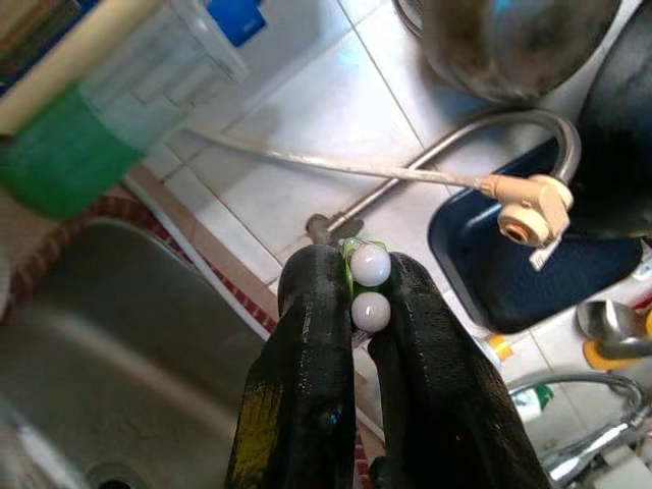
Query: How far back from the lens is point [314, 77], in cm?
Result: The camera is 44.9 centimetres from point [314, 77].
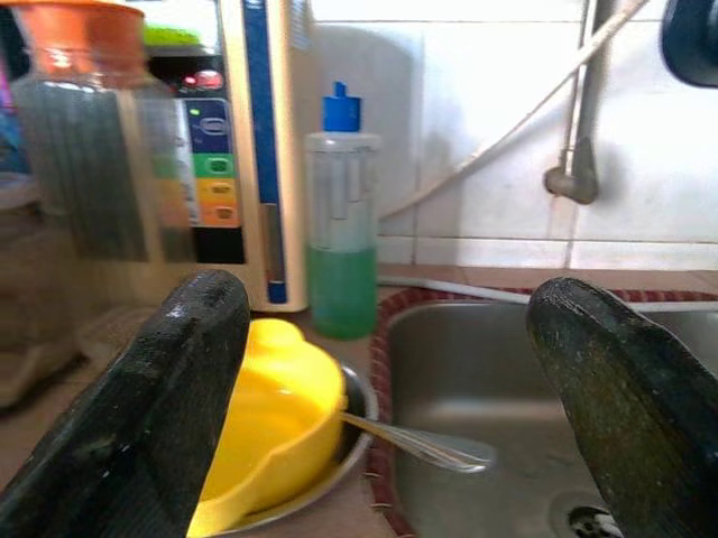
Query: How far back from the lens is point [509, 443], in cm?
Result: The camera is 49.2 centimetres from point [509, 443].
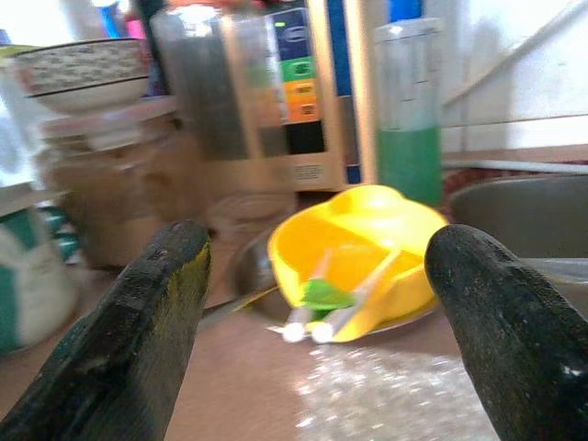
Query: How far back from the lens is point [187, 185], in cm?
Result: The camera is 33.8 centimetres from point [187, 185].
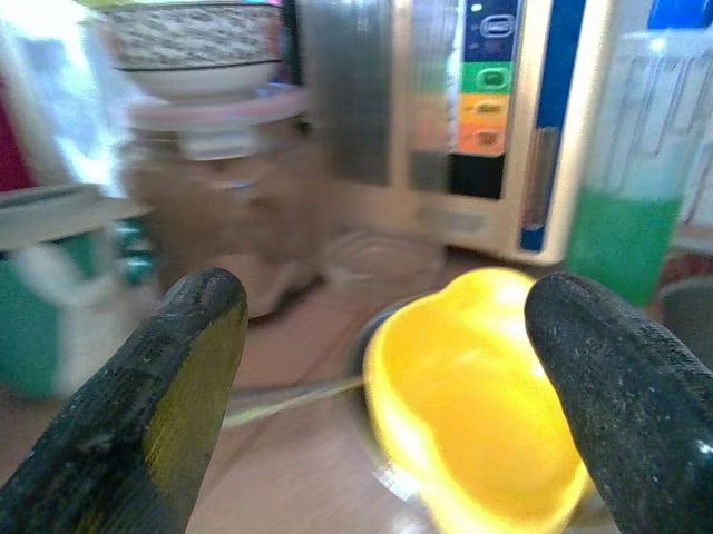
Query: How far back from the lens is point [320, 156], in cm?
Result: The camera is 29.9 centimetres from point [320, 156].
